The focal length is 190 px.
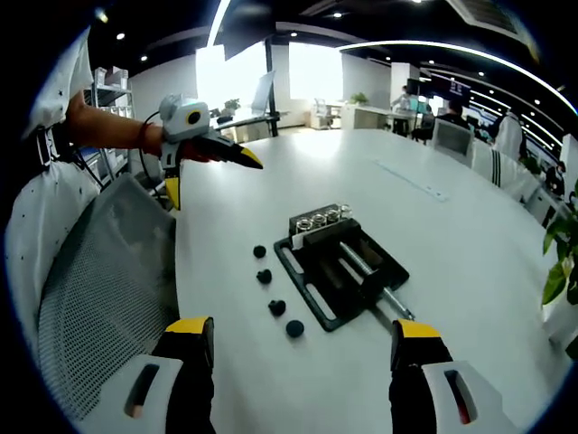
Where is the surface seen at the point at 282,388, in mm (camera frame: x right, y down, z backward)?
(-16, 152, -138)

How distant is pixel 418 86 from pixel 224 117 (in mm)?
3668

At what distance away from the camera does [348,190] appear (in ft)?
1.366

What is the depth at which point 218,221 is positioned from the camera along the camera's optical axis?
0.341 meters

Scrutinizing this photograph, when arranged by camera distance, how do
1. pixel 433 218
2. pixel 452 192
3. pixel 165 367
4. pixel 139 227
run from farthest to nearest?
pixel 452 192, pixel 433 218, pixel 139 227, pixel 165 367

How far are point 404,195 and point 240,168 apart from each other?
457 mm

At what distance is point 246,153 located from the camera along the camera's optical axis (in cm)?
30.6

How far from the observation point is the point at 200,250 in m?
0.284

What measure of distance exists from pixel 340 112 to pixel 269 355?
4.739m

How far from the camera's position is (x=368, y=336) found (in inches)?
6.96

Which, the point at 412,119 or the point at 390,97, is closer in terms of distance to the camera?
the point at 412,119

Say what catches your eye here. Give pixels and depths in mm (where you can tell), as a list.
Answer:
- vise (343, 262)
- stoppers (276, 306): 198 mm
- vials (317, 219): 254 mm

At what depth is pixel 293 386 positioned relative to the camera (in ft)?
0.459

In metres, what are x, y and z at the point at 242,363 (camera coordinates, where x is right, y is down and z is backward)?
(-0.058, 0.137, -0.157)

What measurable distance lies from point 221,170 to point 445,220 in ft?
2.035

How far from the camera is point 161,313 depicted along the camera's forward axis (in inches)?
7.63

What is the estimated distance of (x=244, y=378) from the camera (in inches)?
5.68

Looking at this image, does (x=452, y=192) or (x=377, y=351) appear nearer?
(x=377, y=351)
